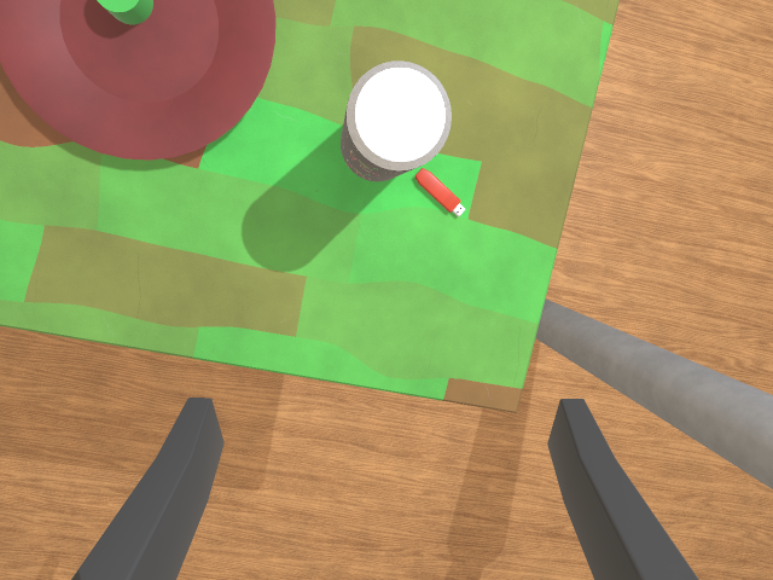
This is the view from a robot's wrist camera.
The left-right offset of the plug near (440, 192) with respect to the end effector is 4 centimeters right.
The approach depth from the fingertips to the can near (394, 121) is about 18 centimeters.
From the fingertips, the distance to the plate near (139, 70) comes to 35 centimeters.
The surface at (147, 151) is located 32 centimeters from the end effector's fingertips.
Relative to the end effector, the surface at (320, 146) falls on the left.
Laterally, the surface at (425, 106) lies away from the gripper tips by 2 centimeters right.
